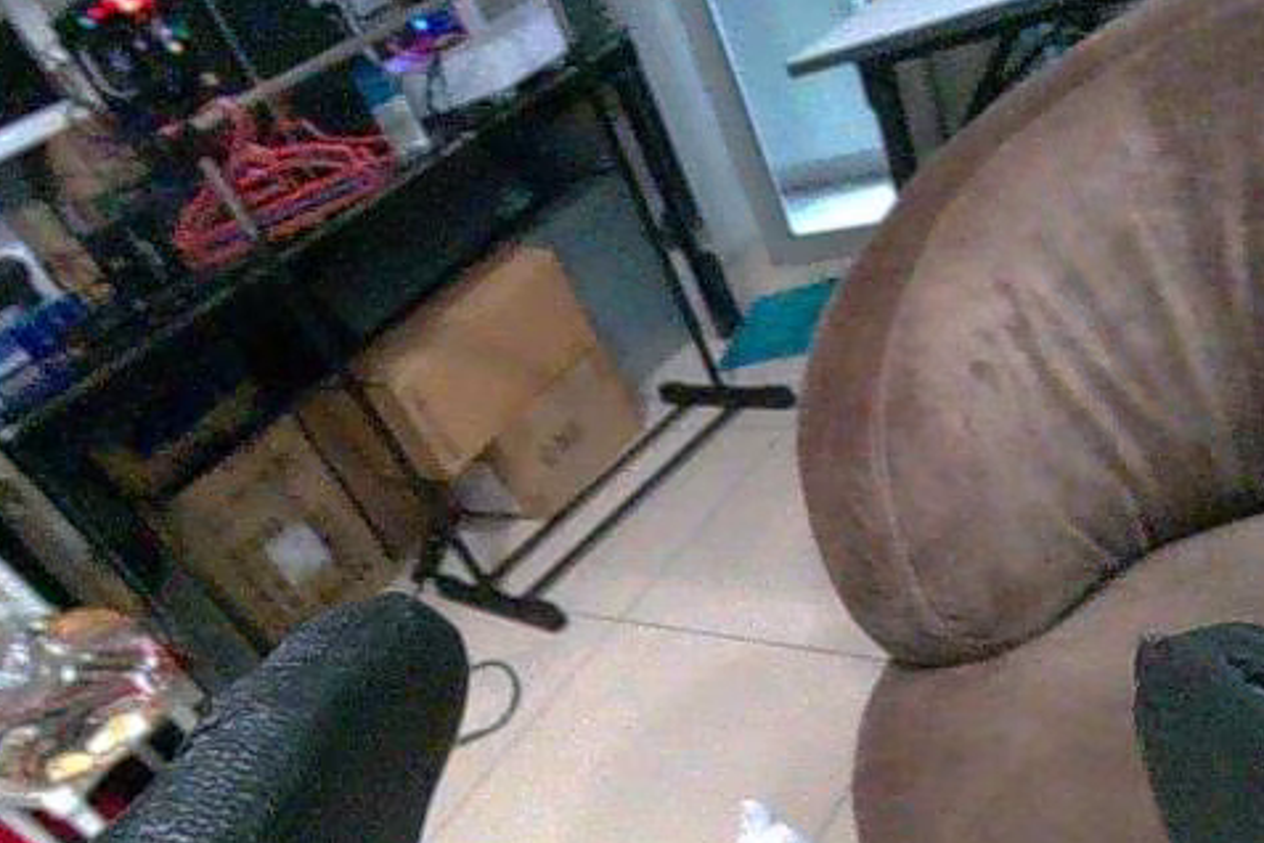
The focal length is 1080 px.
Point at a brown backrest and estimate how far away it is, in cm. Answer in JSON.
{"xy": [1222, 274], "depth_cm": 76.0}
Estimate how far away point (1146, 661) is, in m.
0.106
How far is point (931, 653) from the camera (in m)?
0.832
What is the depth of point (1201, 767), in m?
0.090
